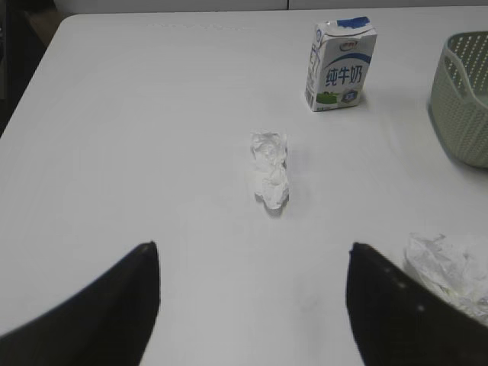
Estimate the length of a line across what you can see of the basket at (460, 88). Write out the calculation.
True size ~ 14.8 cm
Edges: (459, 33), (459, 159)
Apparent size = 159 - 33 = 126 px
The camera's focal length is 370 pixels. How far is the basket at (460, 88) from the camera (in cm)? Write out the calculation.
Depth = focal length * true size / apparent size = 370 * 14.8 / 126 = 43.5 cm
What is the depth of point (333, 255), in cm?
36.9
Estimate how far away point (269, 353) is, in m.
0.313
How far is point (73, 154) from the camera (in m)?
0.448
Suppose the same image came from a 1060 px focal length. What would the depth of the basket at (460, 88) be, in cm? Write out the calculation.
Depth = focal length * true size / apparent size = 1060 * 14.8 / 126 = 124.5 cm
